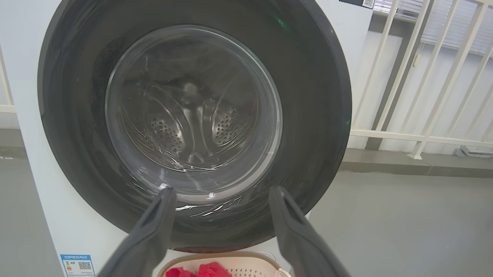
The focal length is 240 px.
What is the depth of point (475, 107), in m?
1.47
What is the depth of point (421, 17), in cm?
125.5
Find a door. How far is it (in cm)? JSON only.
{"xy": [313, 107], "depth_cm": 37.1}
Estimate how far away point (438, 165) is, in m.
1.47
